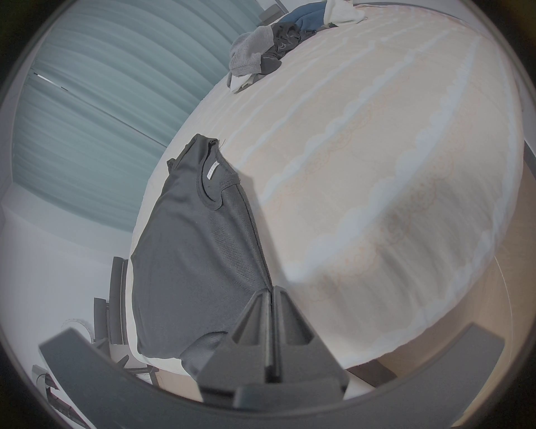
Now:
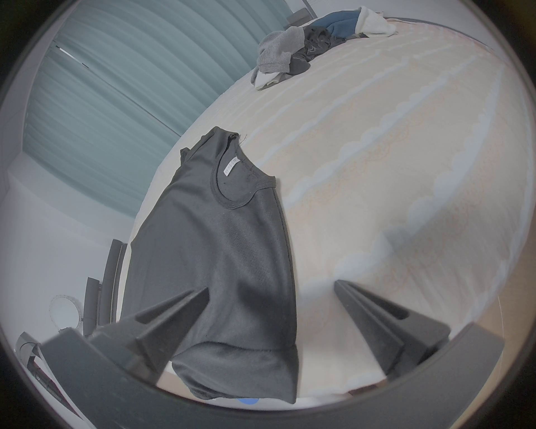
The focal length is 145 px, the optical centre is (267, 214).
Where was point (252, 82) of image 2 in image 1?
[228, 86]
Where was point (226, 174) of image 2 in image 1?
[209, 178]
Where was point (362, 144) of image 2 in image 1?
[326, 135]
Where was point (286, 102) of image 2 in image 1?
[259, 103]
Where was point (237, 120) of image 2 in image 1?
[217, 125]
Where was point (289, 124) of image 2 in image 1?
[262, 125]
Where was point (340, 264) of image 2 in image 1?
[310, 249]
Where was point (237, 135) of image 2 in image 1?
[216, 140]
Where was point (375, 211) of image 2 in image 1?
[338, 196]
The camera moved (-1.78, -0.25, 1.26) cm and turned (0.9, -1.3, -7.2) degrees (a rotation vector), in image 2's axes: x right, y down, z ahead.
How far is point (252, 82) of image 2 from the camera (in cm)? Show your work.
Match in image 1: (228, 86)
Lens distortion: too large to triangulate
Depth ~ 38.9 cm
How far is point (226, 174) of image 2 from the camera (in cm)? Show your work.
Match in image 1: (209, 178)
Lens distortion: small
With the camera's turn undone = (209, 178) rotated by (-0.9, 1.3, 7.2) degrees = (218, 174)
Shift in x = 218 - 226 = -8 px, too small to triangulate
Depth ~ 20.4 cm
